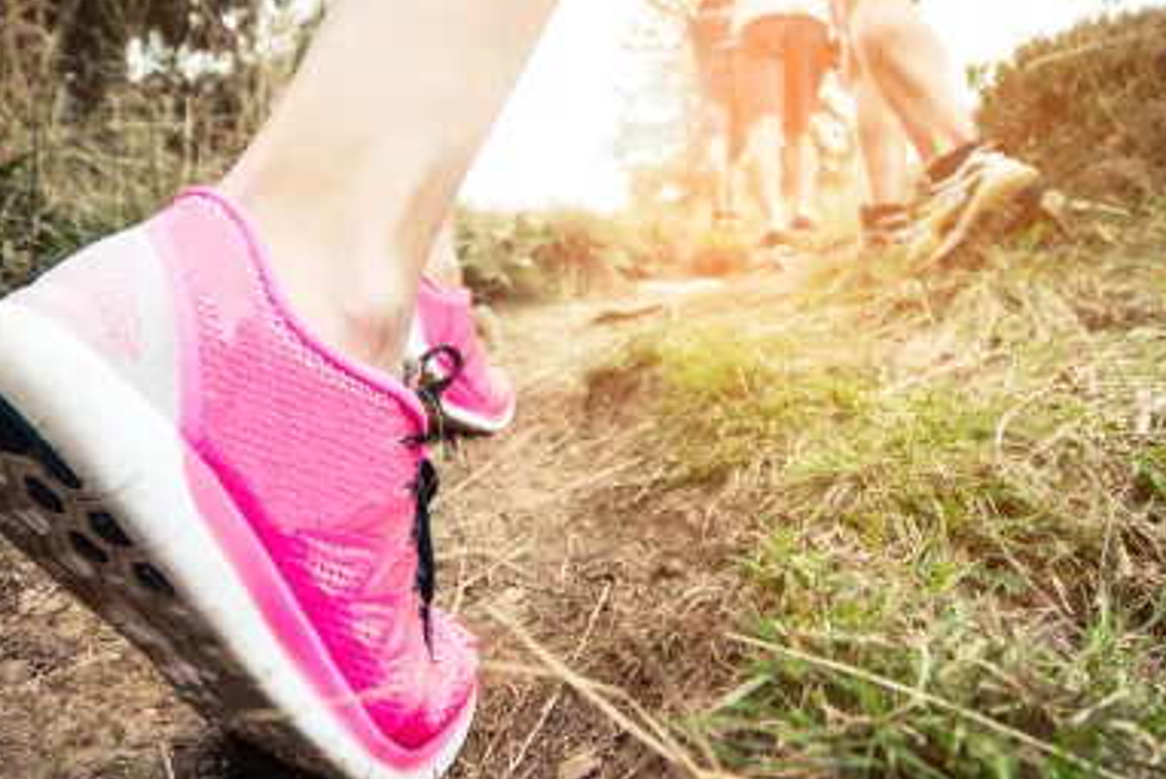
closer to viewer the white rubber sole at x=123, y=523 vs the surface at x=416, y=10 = the white rubber sole at x=123, y=523
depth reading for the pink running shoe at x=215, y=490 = 30.8 cm
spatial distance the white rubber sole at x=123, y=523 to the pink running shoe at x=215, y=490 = 3.2 cm
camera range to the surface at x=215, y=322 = 31.2 cm
